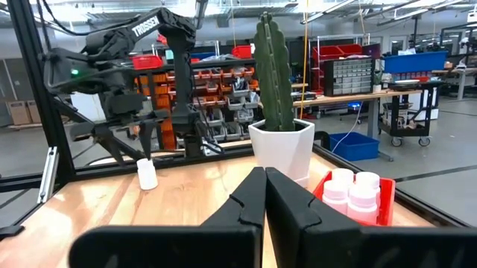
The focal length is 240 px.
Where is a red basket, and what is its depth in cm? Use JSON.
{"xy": [144, 62], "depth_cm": 251.0}
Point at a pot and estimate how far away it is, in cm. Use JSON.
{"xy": [282, 148], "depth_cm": 48.5}
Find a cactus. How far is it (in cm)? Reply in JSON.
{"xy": [270, 48], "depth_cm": 46.7}
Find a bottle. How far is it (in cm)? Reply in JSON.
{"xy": [335, 190], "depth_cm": 36.2}
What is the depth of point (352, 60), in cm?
253.7
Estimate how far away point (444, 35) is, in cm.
456.8
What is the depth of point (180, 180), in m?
0.622
